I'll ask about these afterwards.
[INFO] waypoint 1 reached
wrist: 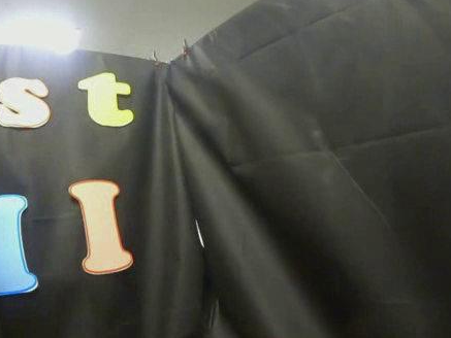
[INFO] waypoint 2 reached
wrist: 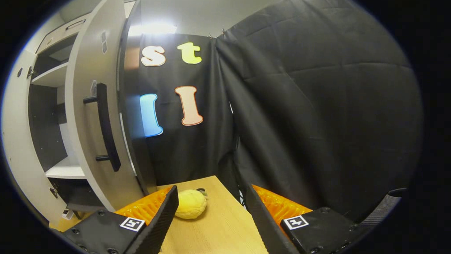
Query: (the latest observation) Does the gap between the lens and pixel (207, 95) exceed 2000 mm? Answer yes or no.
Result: no
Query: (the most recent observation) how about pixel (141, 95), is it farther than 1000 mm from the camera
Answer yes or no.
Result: no
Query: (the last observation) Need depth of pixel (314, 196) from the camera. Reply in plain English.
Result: The depth of pixel (314, 196) is 573 mm.
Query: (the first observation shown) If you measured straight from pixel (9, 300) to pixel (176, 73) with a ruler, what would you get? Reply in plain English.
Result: Pixel (9, 300) and pixel (176, 73) sit about 1072 mm from each other.
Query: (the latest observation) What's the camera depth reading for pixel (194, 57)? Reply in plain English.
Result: The range from the camera to pixel (194, 57) is 997 mm.
